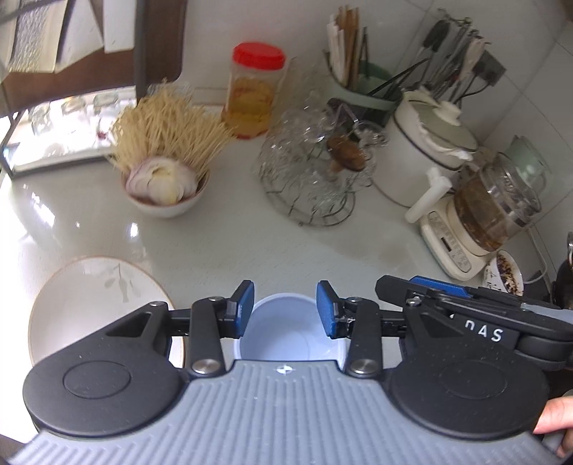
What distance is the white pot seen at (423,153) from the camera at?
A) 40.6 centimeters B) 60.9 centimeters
A
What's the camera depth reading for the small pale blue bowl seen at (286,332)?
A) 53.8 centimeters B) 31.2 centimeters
B
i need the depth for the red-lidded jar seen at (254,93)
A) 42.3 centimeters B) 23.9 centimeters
A
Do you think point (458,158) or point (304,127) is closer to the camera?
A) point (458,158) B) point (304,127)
B
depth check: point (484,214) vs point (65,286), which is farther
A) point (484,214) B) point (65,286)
A
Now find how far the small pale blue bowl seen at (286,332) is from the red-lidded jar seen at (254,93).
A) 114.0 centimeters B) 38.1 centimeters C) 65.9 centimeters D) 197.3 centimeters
B
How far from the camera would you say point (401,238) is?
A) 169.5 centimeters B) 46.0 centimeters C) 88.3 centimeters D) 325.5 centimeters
B
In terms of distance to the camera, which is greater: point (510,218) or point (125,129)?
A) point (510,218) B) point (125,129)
A
